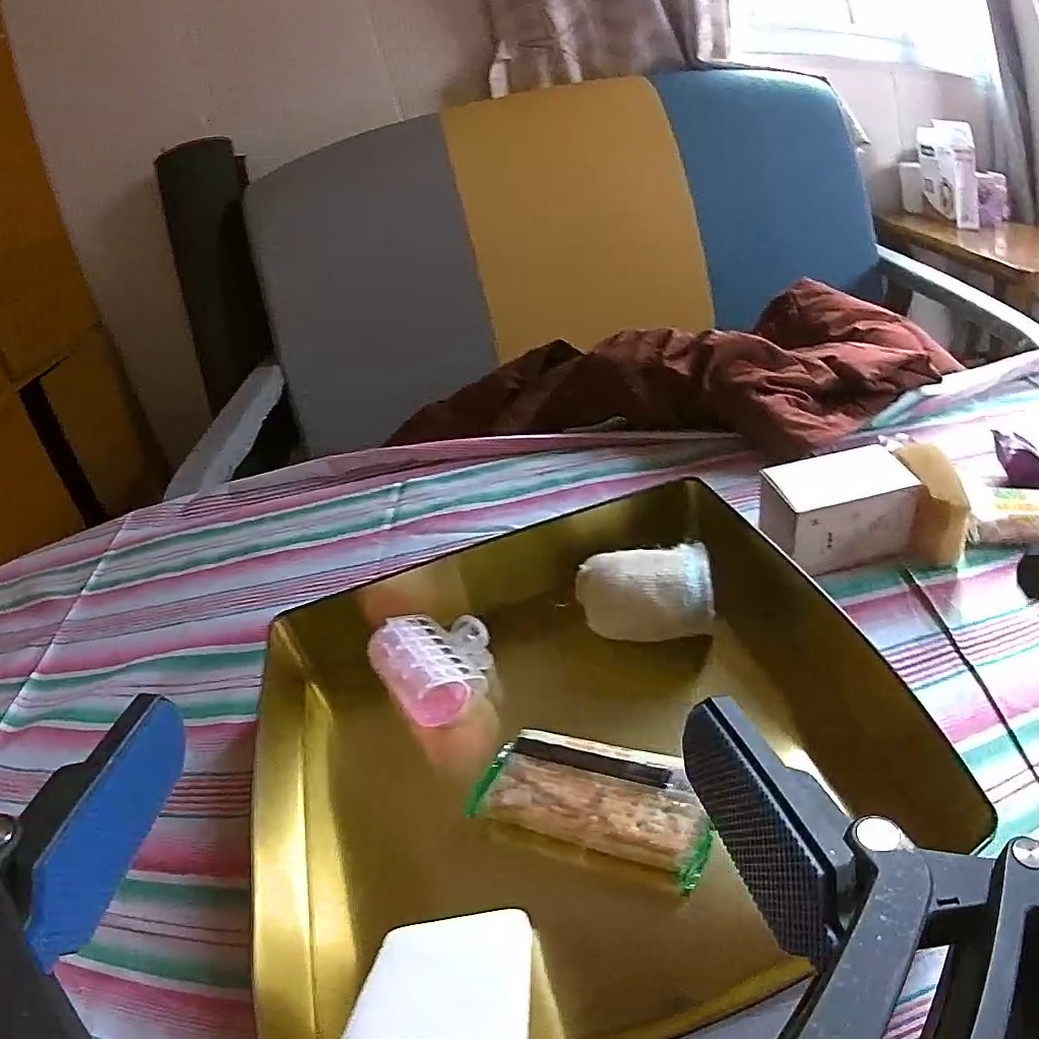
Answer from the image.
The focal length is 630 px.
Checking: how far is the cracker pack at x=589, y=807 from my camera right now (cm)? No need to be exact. Around 24 cm
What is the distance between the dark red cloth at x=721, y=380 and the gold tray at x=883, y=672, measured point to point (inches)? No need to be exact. Around 12 in
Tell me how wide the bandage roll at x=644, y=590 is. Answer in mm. Around 51 mm
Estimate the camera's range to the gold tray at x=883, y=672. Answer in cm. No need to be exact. Around 21 cm
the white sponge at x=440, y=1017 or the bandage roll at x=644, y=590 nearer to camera The white sponge
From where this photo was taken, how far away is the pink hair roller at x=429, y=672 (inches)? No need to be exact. Around 13 in
